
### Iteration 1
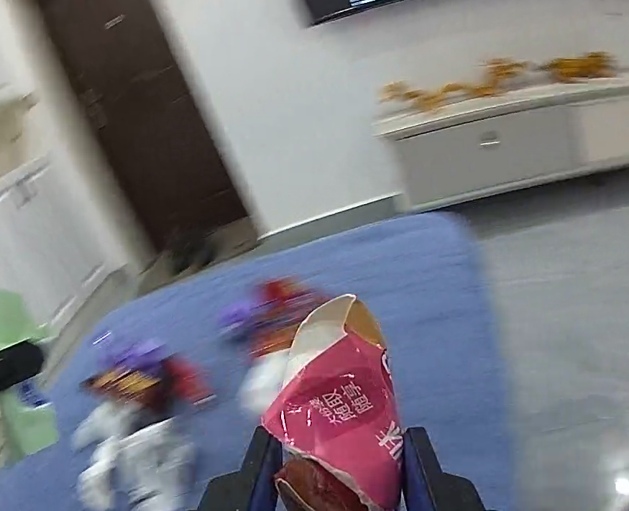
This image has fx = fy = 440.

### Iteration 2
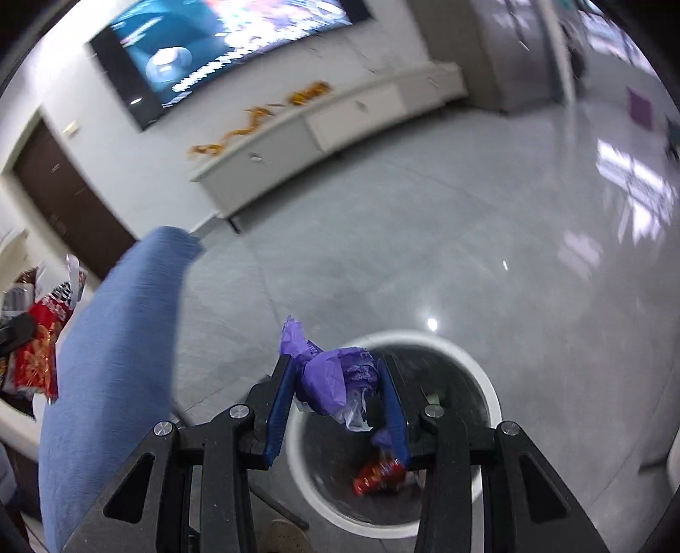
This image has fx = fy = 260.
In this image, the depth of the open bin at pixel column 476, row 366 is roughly 25.7 cm.
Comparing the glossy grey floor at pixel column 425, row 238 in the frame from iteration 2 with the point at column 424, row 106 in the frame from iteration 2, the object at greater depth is the point at column 424, row 106 in the frame from iteration 2.
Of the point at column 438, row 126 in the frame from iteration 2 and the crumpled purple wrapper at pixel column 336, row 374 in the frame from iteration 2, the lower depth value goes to the crumpled purple wrapper at pixel column 336, row 374 in the frame from iteration 2.
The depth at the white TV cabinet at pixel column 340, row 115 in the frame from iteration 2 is 115.4 cm.
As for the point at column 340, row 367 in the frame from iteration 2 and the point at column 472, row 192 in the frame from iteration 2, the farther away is the point at column 472, row 192 in the frame from iteration 2.
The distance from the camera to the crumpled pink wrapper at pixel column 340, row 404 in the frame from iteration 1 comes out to 10.6 cm.
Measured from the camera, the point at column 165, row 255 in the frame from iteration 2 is 33.8 cm away.
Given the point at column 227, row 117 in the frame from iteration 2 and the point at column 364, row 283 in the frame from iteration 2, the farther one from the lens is the point at column 227, row 117 in the frame from iteration 2.
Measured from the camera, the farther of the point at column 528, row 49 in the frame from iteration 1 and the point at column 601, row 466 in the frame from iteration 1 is the point at column 528, row 49 in the frame from iteration 1.
